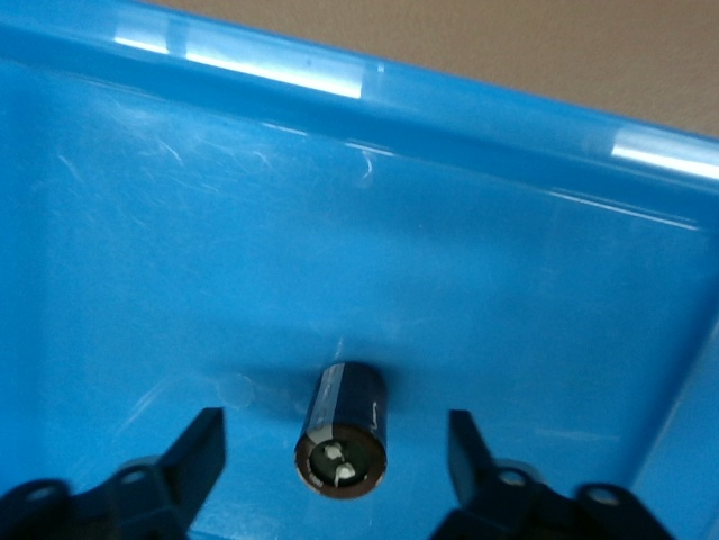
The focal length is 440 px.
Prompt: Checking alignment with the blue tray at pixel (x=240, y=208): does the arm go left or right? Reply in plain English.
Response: Left, that's it.

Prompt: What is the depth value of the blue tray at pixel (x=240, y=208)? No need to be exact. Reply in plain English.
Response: The camera is 16cm from the blue tray at pixel (x=240, y=208).

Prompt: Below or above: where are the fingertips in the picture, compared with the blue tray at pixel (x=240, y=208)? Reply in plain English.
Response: In the picture, the fingertips are below the blue tray at pixel (x=240, y=208).

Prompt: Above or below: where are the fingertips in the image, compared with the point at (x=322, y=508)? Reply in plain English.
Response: In the image, the fingertips are above the point at (x=322, y=508).

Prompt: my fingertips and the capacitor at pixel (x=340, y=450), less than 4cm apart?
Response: Yep

